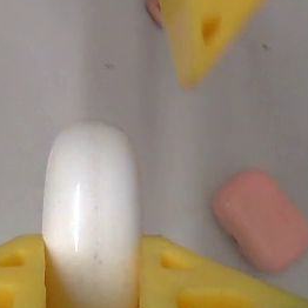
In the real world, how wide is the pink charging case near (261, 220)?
0.060 m
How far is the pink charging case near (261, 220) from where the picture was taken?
0.278 m
